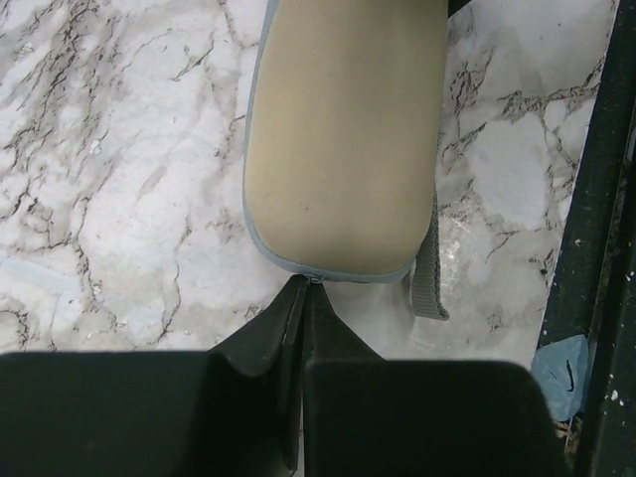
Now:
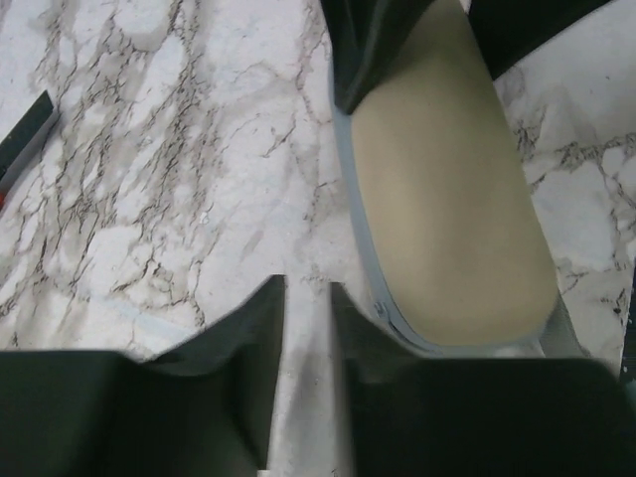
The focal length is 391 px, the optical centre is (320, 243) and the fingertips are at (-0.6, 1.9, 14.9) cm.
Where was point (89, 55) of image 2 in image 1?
out of view
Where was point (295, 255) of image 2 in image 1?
[202, 196]
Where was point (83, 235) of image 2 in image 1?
out of view
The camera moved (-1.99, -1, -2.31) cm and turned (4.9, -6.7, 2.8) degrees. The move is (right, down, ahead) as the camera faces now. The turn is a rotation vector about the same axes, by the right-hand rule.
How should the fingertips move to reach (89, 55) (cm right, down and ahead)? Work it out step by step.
Same point in image 1: out of view, so can't triangulate
Depth by eye ≈ 27.1 cm
Right of the camera ≈ -16.3 cm
Down from the camera ≈ -13.3 cm
Offset = (right, down, depth) - fingertips = (-16.3, -13.3, 27.1) - (-0.6, 1.9, 14.9) = (-15.7, -15.2, 12.2) cm
Between the fingers? no
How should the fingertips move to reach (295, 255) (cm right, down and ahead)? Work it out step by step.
Same point in image 1: (202, 196)
Lens distortion: small
Without the rotation = (202, 196) rotated by (-4.9, 6.7, -2.8) degrees = (250, 235)
Parallax in x = 250 - 295 = -45 px
Pixels from centre = 250 - 320 = -70 px
Depth = (focal length · move right - pixels from centre · move ahead) / parallax = (391 · (-1.99) - (-70) · (-2.31)) / (-45) = (-778.09 - 161.7) / (-45) = -939.79 / (-45) = 20.9 cm
Right of the camera = (x - centre x) · depth / focal length = (295 - 320) · 20.9 / 391 = -1.3 cm
Down from the camera = (y - centre y) · depth / focal length = (255 - 243) · 20.9 / 391 = 0.6 cm
Offset = (right, down, depth) - fingertips = (-1.3, 0.6, 20.9) - (-0.6, 1.9, 14.9) = (-0.7, -1.3, 6.0) cm
Between the fingers? no
